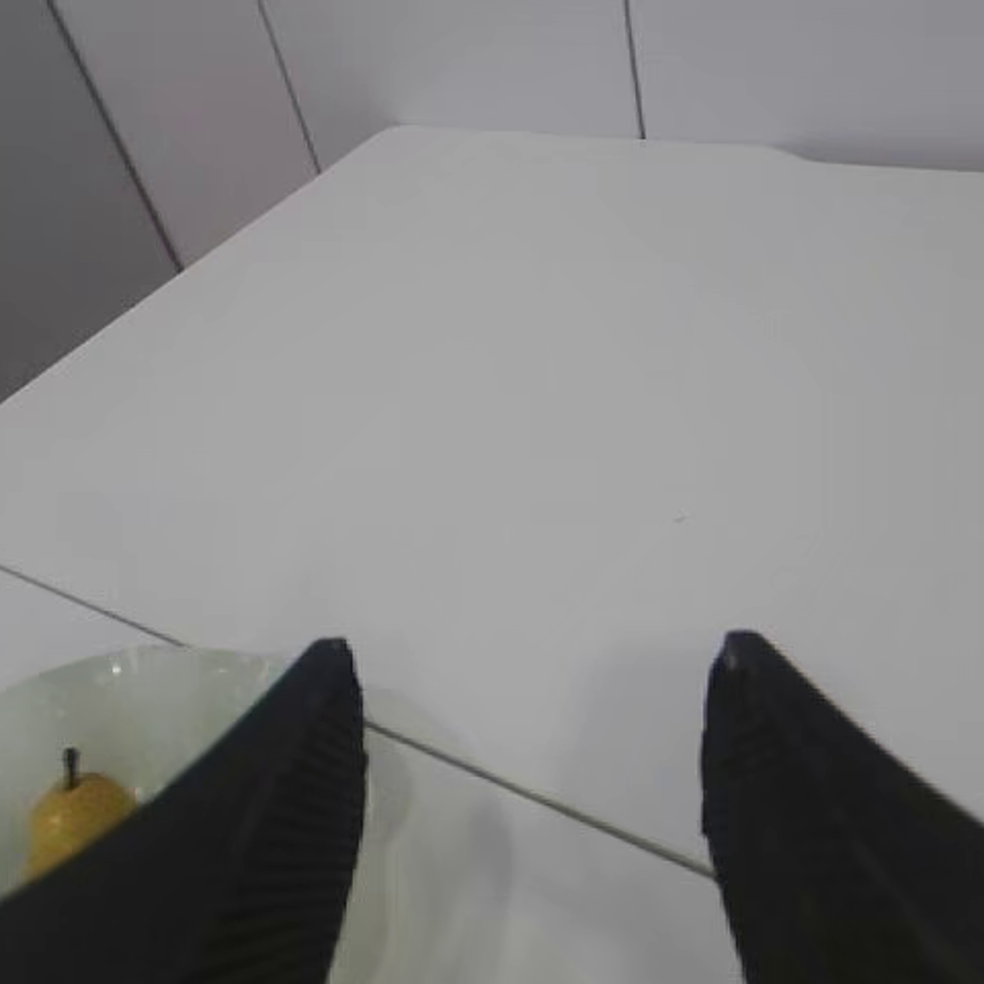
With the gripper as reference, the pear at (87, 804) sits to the left.
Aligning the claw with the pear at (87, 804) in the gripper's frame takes 14.5 cm left and 17.6 cm down.
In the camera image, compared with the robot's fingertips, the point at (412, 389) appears higher.
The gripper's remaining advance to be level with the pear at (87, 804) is 16.6 cm.
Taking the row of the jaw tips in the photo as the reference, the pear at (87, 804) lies below it.
